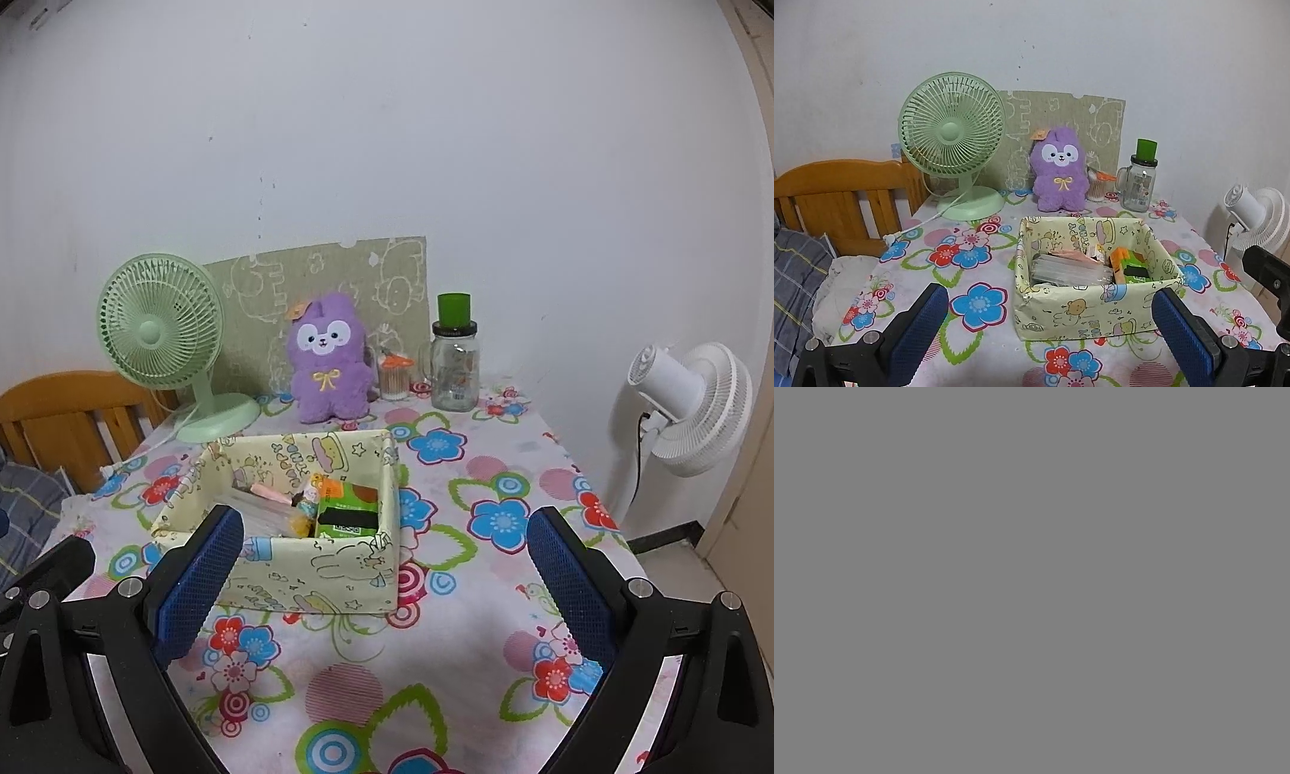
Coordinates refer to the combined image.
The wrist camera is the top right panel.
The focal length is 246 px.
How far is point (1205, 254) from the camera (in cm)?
45.3
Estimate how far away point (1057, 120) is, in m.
0.630
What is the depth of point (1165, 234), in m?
0.523
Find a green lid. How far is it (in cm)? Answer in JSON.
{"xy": [1146, 150], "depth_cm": 55.3}
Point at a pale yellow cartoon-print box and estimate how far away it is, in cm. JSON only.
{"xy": [1096, 298], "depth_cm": 23.5}
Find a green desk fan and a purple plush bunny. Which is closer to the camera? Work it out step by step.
Green desk fan: pixel (954, 144), depth ~ 41.8 cm
Purple plush bunny: pixel (1059, 175), depth ~ 57.4 cm
Compare the depths: 41.8 < 57.4
Closer to the camera: green desk fan
